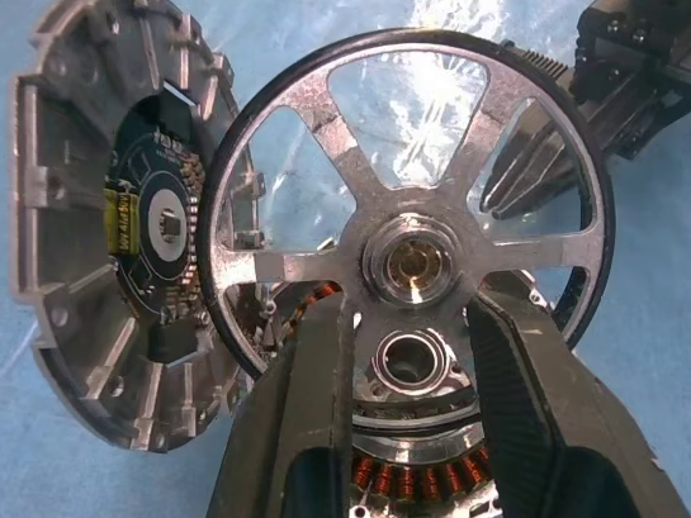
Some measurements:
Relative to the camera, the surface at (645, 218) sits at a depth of 218mm.
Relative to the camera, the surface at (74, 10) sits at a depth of 84mm.
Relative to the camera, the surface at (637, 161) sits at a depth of 237mm.
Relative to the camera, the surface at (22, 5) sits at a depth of 307mm.
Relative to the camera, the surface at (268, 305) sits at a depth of 132mm.
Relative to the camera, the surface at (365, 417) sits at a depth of 115mm.
